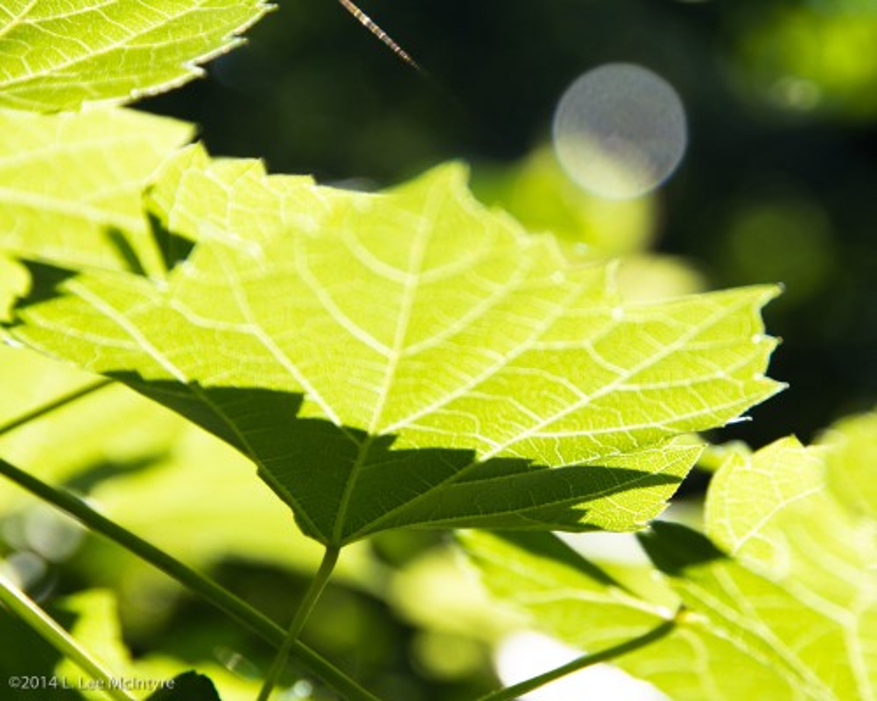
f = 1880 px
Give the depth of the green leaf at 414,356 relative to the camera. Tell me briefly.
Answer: Estimated at 26.0 centimetres.
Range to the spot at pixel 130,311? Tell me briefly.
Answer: About 25.8 centimetres.
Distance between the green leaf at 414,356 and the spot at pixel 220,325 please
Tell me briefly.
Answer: Straight line: 2.7 centimetres.
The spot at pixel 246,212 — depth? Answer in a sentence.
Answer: That's 25.5 centimetres.
